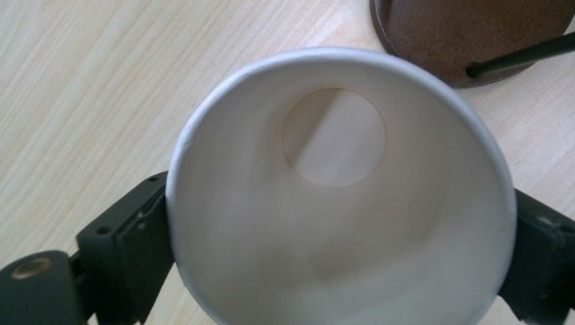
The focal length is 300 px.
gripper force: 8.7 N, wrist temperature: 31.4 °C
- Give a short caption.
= Empty white cup between gripper fingers
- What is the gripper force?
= The gripper force is 8.7 N.
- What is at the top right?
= a dark brown round object with a thin black rod
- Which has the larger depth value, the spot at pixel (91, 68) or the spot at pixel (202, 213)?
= spot at pixel (91, 68)
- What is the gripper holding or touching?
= The gripper has a white cup between its black fingers.
